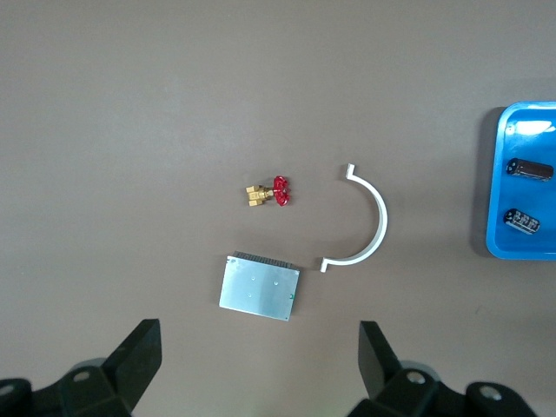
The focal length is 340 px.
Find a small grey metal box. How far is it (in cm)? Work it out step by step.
Position in the image: (259, 286)
Opposite edges: (224, 278), (294, 293)
Apparent size = √((294 − 224)² + (293 − 278)²) = 72 px
True size ≈ 12.9 cm
Depth = focal length × true size / apparent size = 340 × 12.9 / 72 = 60.9 cm
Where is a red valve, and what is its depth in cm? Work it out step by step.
Position in the image: (281, 190)
Opposite edges: (279, 175), (282, 205)
Apparent size = √((282 − 279)² + (205 − 175)²) = 30 px
True size ≈ 5.0 cm
Depth = focal length × true size / apparent size = 340 × 5.0 / 30 = 56.7 cm
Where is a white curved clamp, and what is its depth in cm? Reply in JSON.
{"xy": [360, 256], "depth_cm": 60.0}
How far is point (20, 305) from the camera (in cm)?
67.2
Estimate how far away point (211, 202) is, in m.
0.622
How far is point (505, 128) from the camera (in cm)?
54.7
